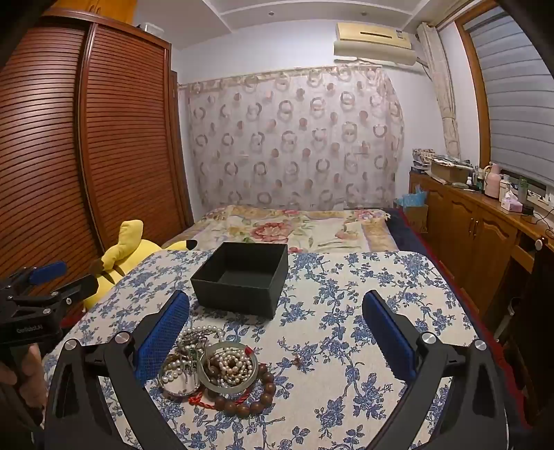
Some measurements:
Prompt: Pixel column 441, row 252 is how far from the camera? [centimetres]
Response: About 134.7cm

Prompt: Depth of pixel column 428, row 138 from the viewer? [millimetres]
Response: About 1697mm

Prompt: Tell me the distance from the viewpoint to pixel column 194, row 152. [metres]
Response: About 2.188m

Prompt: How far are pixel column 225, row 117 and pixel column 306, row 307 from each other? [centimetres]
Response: About 223.4cm

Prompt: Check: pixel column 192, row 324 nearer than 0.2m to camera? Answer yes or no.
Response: No

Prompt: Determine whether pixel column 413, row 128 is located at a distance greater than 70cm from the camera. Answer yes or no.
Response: Yes

